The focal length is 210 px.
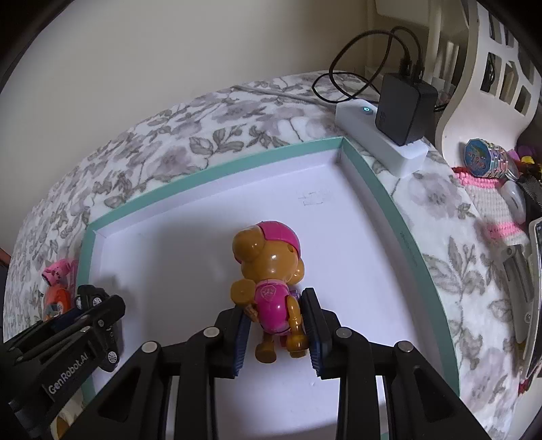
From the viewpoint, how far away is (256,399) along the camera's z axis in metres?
0.109

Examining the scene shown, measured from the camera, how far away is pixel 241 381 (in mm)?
116

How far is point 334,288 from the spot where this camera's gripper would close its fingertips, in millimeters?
42

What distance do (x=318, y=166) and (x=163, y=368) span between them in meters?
0.198

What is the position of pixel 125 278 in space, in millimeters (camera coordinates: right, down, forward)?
(-147, 39, 164)

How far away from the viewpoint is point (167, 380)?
0.061m

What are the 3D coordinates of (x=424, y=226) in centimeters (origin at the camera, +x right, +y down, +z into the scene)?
(13.4, -1.1, 15.2)

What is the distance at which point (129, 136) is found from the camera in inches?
12.41

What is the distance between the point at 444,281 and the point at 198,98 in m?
0.476

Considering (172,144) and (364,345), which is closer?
(364,345)

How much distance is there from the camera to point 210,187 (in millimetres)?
184

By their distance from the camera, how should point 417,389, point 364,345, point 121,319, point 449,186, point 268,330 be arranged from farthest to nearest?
point 449,186, point 121,319, point 268,330, point 364,345, point 417,389

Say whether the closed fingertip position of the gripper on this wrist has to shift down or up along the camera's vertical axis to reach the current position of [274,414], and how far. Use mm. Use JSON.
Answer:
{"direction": "down", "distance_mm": 81}

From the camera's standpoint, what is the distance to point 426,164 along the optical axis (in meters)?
0.184

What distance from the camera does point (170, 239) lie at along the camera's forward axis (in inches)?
6.96

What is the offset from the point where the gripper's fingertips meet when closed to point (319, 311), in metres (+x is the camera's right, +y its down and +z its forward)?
(0.020, -0.003, -0.039)

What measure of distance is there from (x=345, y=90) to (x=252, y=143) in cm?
21.1

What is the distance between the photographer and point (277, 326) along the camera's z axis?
9.3cm

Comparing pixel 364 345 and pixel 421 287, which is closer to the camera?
pixel 364 345

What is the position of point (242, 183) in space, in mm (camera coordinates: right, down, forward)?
(-30, -51, 191)

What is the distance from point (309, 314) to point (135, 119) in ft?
1.723

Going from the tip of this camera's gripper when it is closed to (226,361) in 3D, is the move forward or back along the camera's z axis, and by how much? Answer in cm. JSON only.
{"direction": "back", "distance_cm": 6.2}

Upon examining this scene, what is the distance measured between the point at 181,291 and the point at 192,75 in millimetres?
430

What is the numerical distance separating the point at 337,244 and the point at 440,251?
9.7cm

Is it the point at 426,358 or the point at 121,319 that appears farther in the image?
the point at 121,319

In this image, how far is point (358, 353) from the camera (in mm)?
63

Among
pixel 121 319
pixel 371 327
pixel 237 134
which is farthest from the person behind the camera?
pixel 237 134
